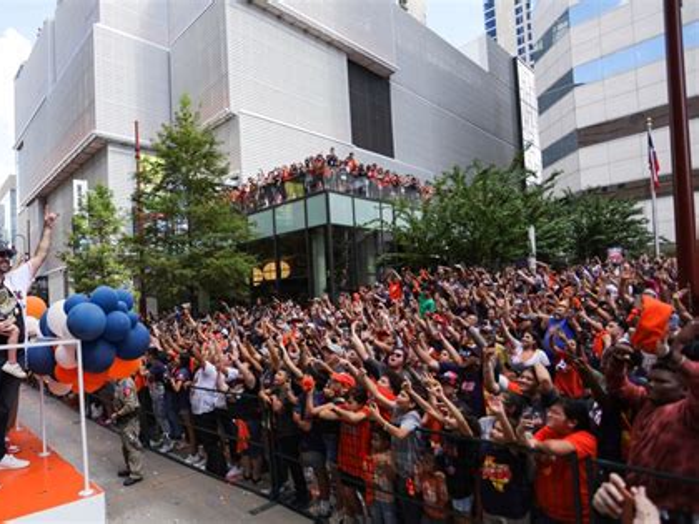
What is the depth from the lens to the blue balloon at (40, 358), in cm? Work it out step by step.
Opposite edges: (40, 345), (40, 375)
Real size across the line of sight ≈ 27.5 cm
Size in pixels = 375 − 345 = 30 px
Focal length ≈ 520 px
Distance = focal length × real size / size in pixels = 520 × 27.5 / 30 = 476.7 cm
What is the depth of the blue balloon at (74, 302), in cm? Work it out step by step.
Opposite edges: (64, 309), (87, 295)
Real size across the line of sight ≈ 25.3 cm
Size in pixels = √((87 − 64)² + (309 − 295)²) = 27 px
Distance = focal length × real size / size in pixels = 520 × 25.3 / 27 = 487.3 cm
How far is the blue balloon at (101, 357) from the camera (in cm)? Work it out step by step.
Opposite edges: (99, 338), (99, 372)
Real size across the line of sight ≈ 30.2 cm
Size in pixels = 372 − 338 = 34 px
Distance = focal length × real size / size in pixels = 520 × 30.2 / 34 = 461.9 cm
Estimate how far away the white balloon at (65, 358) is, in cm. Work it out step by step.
Opposite edges: (65, 344), (65, 368)
Real size across the line of sight ≈ 21.4 cm
Size in pixels = 368 − 344 = 24 px
Distance = focal length × real size / size in pixels = 520 × 21.4 / 24 = 463.7 cm
